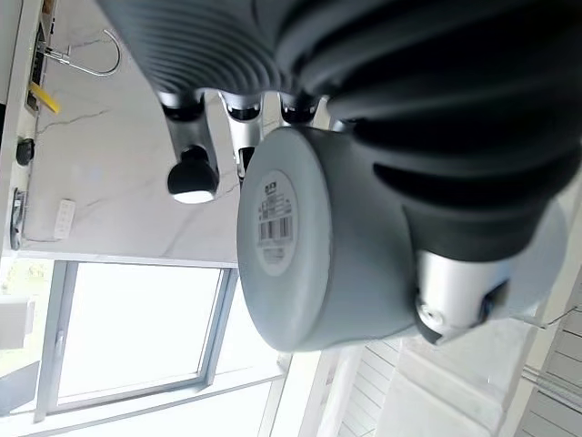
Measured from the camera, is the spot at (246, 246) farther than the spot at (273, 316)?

Yes.

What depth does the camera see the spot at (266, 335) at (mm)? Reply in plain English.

Estimated at 101mm.

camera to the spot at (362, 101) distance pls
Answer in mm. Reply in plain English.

That's 62mm.

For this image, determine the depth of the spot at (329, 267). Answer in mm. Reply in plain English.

The depth is 80mm.

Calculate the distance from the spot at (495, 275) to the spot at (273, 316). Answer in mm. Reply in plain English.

Estimated: 67mm.

